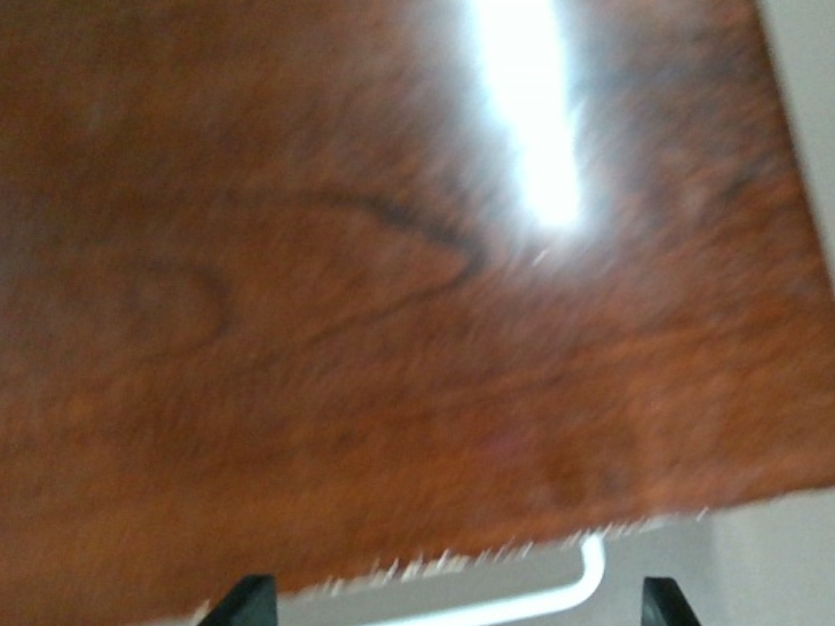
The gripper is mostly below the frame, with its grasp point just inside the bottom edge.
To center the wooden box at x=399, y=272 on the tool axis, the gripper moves 2.3 centimetres left and 9.3 centimetres up.
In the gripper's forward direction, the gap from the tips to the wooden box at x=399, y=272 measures 5.6 centimetres.
